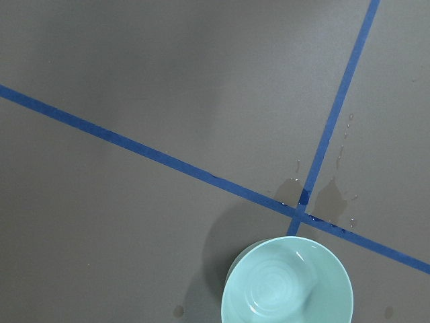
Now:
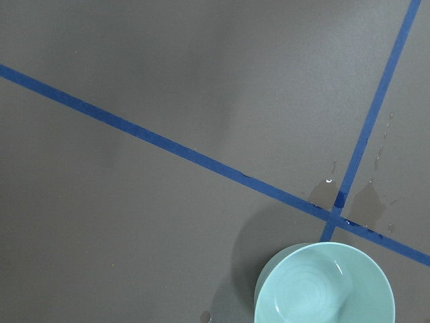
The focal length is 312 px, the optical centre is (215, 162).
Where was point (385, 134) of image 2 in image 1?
[346, 134]
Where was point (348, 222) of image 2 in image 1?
[312, 218]
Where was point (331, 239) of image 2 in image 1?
[296, 234]
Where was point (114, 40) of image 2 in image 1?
[86, 49]
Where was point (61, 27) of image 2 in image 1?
[34, 38]
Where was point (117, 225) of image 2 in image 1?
[92, 226]
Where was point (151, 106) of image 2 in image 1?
[123, 112]
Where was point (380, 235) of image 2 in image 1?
[343, 230]
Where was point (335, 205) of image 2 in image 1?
[300, 202]
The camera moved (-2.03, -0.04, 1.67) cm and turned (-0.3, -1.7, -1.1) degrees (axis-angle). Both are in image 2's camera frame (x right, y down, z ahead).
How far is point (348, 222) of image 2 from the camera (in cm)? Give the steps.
In image 1: (312, 218)
Lens distortion: small
Corrected for the turn = (312, 218) rotated by (0.3, 1.7, 1.1) degrees = (321, 219)
Shift in x = 321 - 348 = -27 px
Pixels from centre = 321 - 215 = 106 px
Depth = (focal length × move right - pixels from centre × move ahead) / shift = (312 × (-2.03) - 106 × 1.67) / (-27) = (-633.36 - 177.02) / (-27) = -810.38 / (-27) = 30.0 cm
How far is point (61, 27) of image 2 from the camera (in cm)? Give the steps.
In image 1: (34, 38)
Lens distortion: small
Corrected for the turn = (34, 38) rotated by (0.3, 1.7, 1.1) degrees = (48, 35)
Shift in x = 48 - 61 = -13 px
Pixels from centre = 48 - 215 = -167 px
Depth = (focal length × move right - pixels from centre × move ahead) / shift = (312 × (-2.03) - (-167) × 1.67) / (-13) = (-633.36 - (-278.89)) / (-13) = -354.47 / (-13) = 27.3 cm
